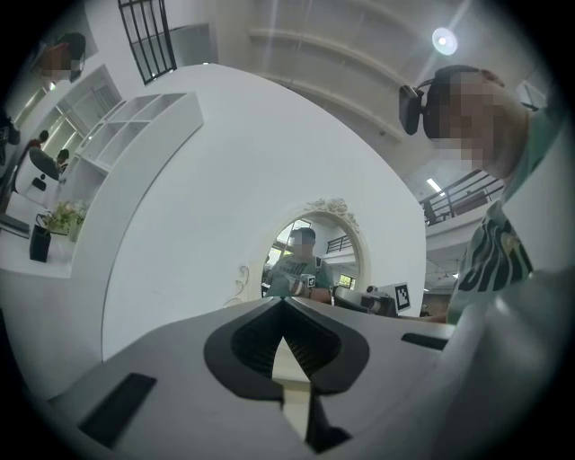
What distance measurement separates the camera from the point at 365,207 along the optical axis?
0.670 m

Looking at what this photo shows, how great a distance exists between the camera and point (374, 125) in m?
2.978

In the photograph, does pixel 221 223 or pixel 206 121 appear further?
pixel 206 121

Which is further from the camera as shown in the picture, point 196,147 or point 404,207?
point 404,207

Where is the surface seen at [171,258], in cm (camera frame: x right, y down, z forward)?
(-47.3, 11.6, 45.4)

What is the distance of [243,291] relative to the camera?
0.461 meters

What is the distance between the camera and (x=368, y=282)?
1.747ft

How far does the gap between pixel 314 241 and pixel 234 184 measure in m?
0.444

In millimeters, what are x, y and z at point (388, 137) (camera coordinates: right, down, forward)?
(3115, -2815, 3062)

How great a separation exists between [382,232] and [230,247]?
29.89 inches

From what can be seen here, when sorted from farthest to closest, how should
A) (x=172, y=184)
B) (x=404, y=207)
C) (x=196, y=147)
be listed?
(x=404, y=207) > (x=196, y=147) > (x=172, y=184)

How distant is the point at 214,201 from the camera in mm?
546

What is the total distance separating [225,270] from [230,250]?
81 millimetres

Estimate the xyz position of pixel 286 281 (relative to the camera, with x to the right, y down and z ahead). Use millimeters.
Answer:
(0, 199, 503)

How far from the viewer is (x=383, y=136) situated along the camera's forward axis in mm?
3103

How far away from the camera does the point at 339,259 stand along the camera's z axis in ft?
1.912

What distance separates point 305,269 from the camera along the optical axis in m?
0.536

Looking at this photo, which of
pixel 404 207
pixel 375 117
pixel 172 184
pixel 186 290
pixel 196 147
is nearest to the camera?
pixel 186 290

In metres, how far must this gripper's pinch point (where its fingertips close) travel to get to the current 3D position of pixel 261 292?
0.412

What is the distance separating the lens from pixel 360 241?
0.560 m

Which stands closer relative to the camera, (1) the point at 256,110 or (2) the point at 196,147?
(2) the point at 196,147

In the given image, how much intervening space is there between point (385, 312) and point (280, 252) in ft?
1.328

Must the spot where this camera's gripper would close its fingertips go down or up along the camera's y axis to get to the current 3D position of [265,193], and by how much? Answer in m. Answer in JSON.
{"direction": "up", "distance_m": 0.218}

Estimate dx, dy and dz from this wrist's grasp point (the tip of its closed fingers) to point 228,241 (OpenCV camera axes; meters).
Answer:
(-0.236, -0.009, 0.402)

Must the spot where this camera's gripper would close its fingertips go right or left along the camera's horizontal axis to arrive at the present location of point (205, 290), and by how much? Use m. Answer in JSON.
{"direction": "left", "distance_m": 0.316}

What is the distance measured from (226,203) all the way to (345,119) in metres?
4.656

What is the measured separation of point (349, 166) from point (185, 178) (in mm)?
911
